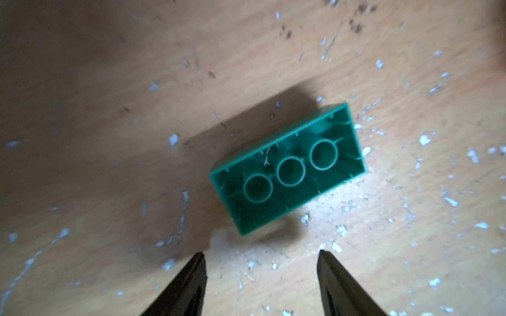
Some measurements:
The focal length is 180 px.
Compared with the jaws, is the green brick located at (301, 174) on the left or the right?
right
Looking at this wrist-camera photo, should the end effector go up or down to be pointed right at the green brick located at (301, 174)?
up
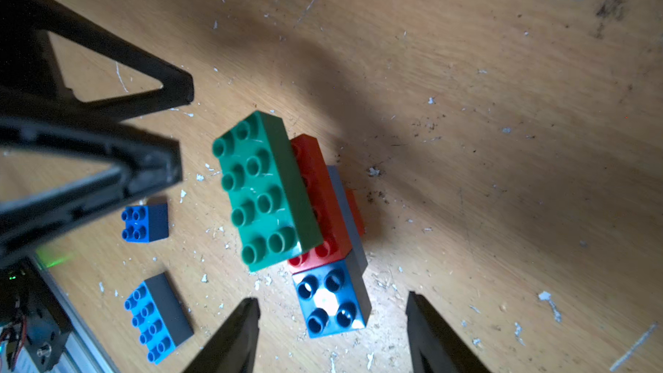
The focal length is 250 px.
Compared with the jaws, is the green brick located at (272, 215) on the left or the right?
left
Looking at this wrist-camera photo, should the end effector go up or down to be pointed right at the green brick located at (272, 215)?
up
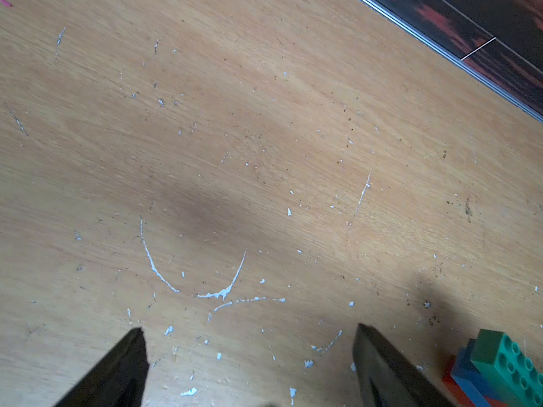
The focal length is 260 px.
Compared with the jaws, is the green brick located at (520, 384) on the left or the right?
right
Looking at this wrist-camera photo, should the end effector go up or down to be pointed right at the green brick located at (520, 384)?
down
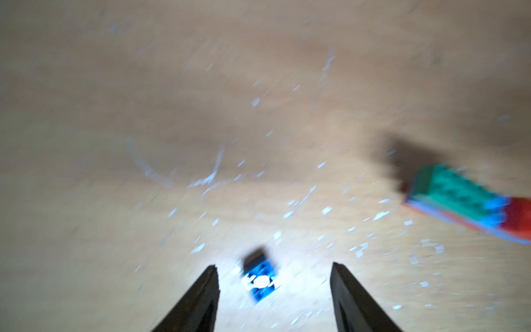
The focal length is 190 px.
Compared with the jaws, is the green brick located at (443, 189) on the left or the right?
right
